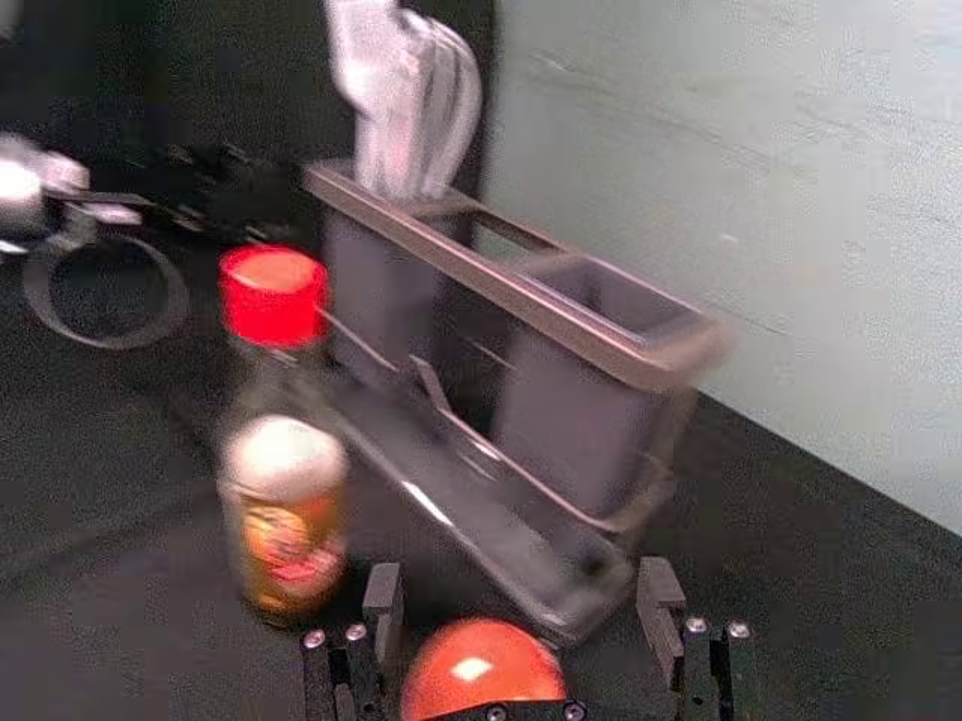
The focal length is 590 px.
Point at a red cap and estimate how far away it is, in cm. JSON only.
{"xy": [272, 286], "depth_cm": 19.1}
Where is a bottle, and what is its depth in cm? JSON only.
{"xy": [281, 449], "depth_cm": 21.8}
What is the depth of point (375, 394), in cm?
40.3
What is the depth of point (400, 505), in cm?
33.3
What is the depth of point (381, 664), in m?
0.12
